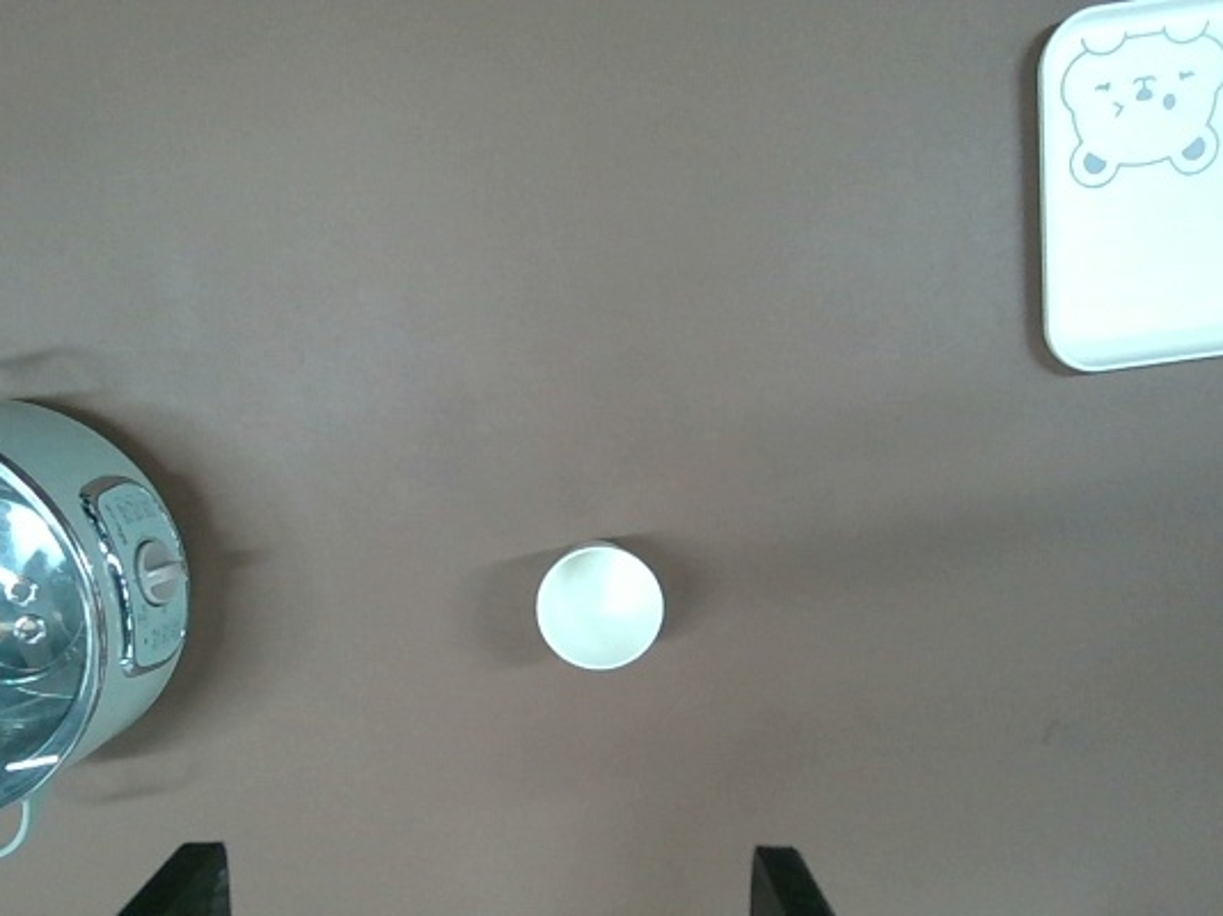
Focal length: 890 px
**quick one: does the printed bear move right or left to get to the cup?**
left

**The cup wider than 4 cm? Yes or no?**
yes

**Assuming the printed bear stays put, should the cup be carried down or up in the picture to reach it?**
up

